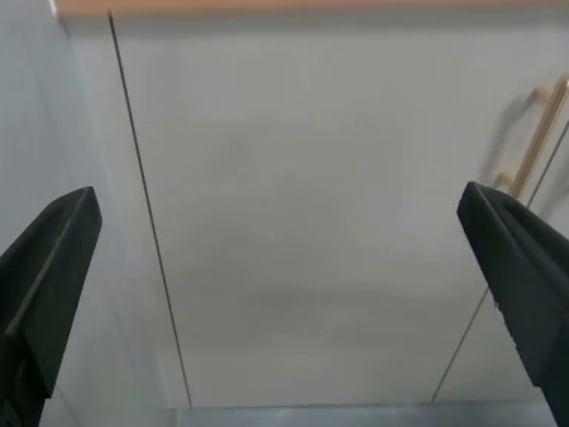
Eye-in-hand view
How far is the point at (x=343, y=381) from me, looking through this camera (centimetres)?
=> Its depth is about 73.5 centimetres.
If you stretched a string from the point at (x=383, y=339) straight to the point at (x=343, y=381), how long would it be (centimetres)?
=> The distance is about 12.9 centimetres.
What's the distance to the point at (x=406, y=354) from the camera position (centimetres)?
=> Estimated at 68.2 centimetres.
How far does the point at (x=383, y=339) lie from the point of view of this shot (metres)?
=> Roughly 0.648 metres from the viewpoint.
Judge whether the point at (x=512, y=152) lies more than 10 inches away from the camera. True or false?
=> true
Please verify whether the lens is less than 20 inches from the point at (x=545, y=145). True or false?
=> true
